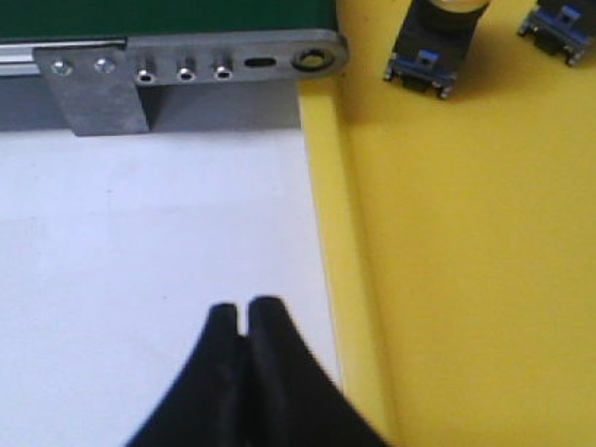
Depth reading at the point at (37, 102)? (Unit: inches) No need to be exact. About 12 in.
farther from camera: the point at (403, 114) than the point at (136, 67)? Yep
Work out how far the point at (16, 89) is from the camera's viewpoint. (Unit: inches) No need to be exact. Roughly 12 in.
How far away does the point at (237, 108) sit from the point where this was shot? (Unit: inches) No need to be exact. Approximately 13 in.
